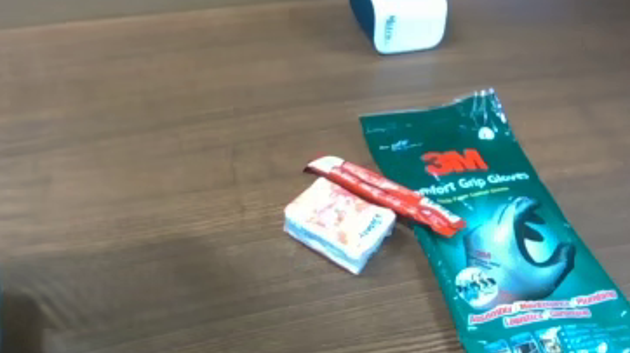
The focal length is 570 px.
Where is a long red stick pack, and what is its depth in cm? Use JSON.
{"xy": [345, 173], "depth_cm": 49.2}
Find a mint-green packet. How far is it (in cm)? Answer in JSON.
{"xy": [545, 317], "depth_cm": 38.8}
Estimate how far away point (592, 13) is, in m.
0.738
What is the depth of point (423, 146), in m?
0.519
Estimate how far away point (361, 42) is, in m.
0.673
